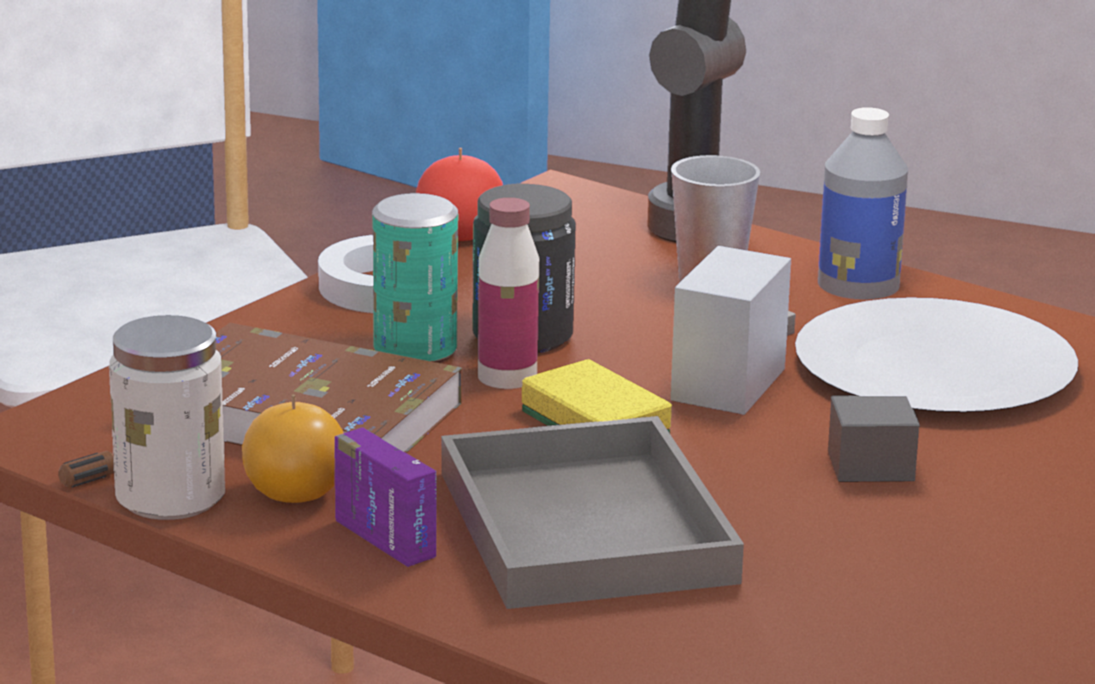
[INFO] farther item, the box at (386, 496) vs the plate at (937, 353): the plate
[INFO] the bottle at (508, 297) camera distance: 2.08 m
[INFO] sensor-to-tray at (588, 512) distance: 1.92 m
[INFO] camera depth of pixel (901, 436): 1.96 m
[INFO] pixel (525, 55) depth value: 4.80 m
